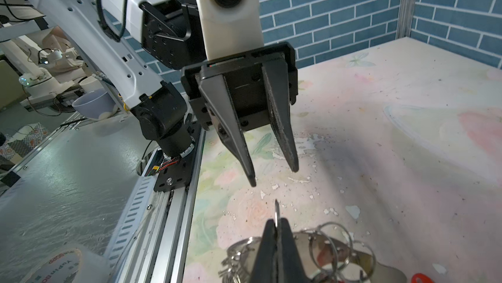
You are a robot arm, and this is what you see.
Q1. How far is the tape roll at 84,266 beyond where the jaws currently end, along the gripper axis? (Unit: cm)
A1. 9.1 cm.

Q2. Which side would I find the tape roll at 84,266 on relative to my fingers, left or right?
A2. Left.

